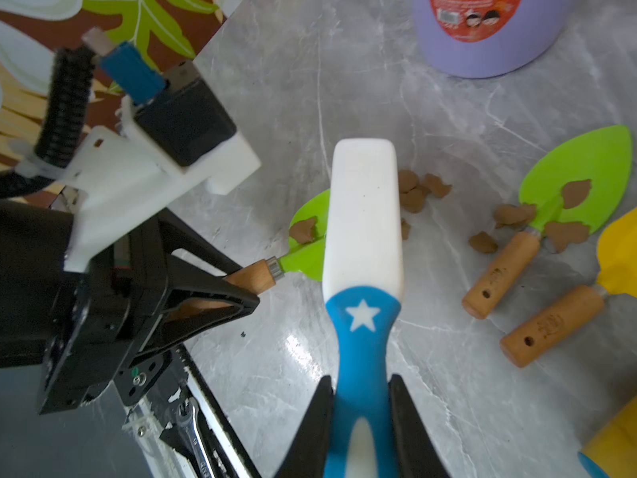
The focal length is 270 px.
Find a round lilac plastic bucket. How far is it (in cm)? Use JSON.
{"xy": [521, 25], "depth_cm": 23.8}
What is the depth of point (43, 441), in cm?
33.9
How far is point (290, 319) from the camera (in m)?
0.292
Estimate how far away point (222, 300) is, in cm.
17.3
